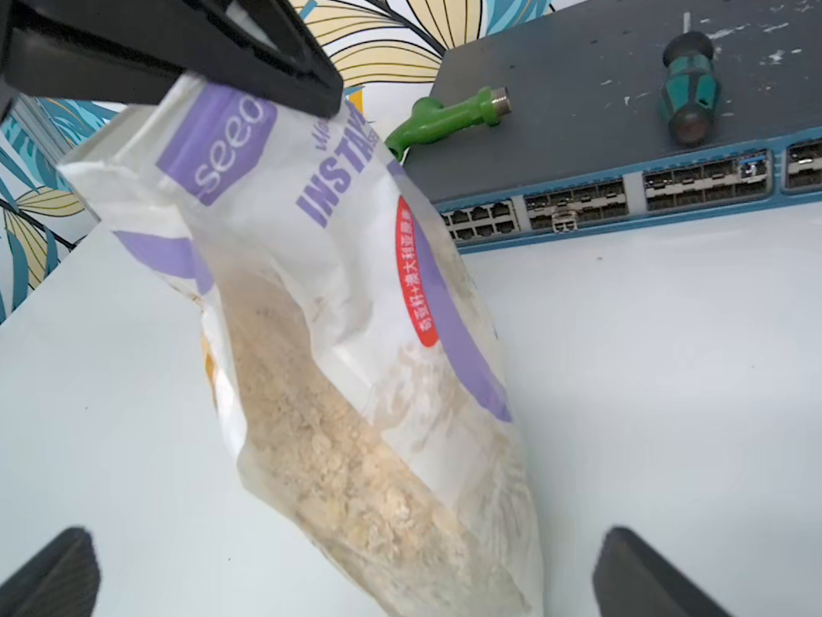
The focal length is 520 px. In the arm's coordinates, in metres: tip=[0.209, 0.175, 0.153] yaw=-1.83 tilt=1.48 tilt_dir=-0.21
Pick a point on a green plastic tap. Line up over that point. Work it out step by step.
Green plastic tap: pixel (434, 120)
Where the gripper would land: below the picture
Offset right in the picture: about 0.044 m
Offset up in the picture: about 0.356 m
Picture right, in the arm's axes = (cos(yaw), sin(yaw)) = (cos(-1.83), sin(-1.83)) = (-0.256, -0.967)
Picture up, in the arm's axes = (-sin(yaw), cos(yaw)) = (0.967, -0.256)
Move = offset right * picture right + offset up * picture up = 0.044 * (-0.256, -0.967) + 0.356 * (0.967, -0.256) = (0.333, -0.134) m
Goal = tip + move = (0.209, 0.175) + (0.333, -0.134) = (0.542, 0.041) m
Distance to move = sqrt(0.333^2 + (-0.134)^2) = 0.359 m
Lined up before the move (within 0.02 m)? 0.359 >= 0.02, so no
